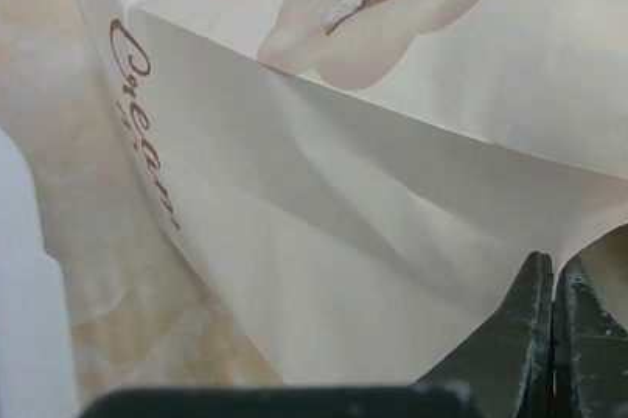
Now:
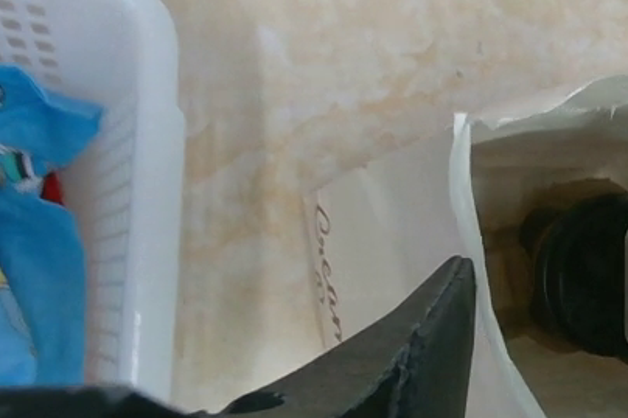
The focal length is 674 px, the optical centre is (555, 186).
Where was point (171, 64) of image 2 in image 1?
[26, 199]
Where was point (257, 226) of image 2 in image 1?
hidden
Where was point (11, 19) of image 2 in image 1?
out of view
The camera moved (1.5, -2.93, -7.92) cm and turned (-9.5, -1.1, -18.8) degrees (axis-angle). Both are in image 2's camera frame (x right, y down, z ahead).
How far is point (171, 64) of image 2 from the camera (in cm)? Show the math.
In image 1: (26, 199)
Lens distortion: too large to triangulate
Estimated depth ≈ 27.8 cm
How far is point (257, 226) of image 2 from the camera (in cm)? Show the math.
In image 1: hidden, so can't triangulate
Estimated depth ≈ 38.0 cm
